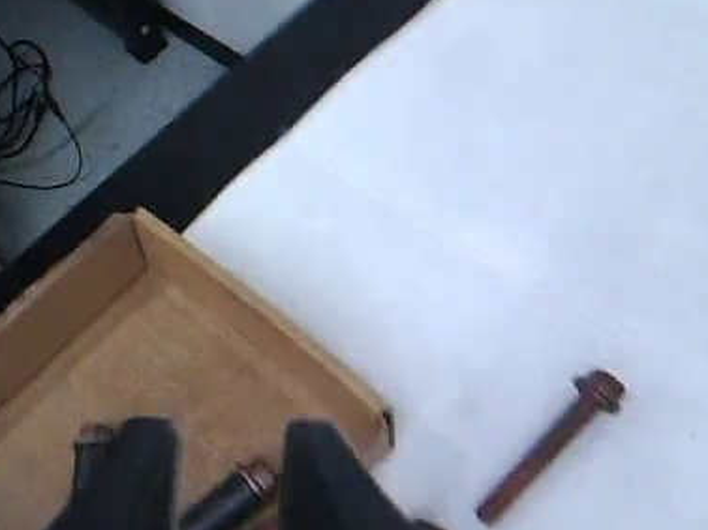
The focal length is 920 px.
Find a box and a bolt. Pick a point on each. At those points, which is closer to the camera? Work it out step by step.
Box: at (68, 371), depth: about 42.5 cm
Bolt: at (551, 446), depth: about 34.9 cm
Compare the depths: 34.9 < 42.5
Closer: bolt
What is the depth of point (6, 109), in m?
1.574
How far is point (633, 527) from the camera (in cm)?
33.6
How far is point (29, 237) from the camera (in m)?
1.412
